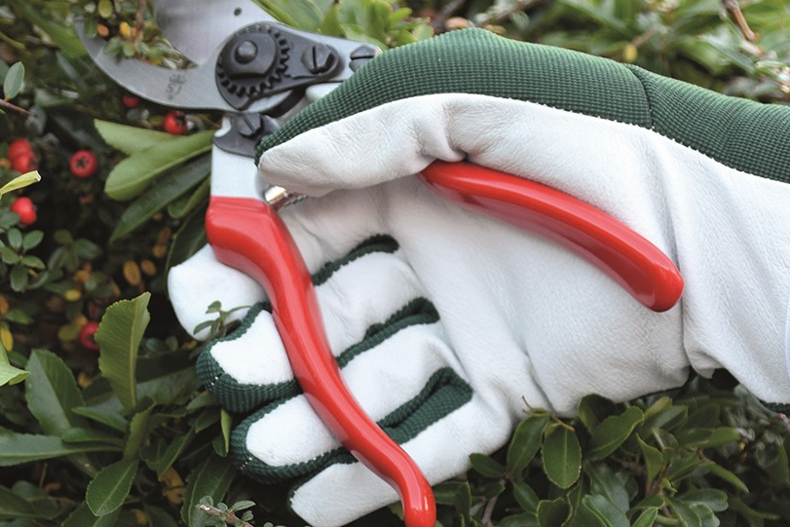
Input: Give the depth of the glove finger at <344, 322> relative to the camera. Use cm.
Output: 50.6
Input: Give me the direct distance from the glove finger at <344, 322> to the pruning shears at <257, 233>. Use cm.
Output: 4.3
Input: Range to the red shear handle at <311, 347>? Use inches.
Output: 19.0
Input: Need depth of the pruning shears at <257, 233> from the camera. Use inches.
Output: 19.4
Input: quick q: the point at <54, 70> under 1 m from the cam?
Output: yes
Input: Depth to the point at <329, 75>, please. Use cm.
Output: 50.2
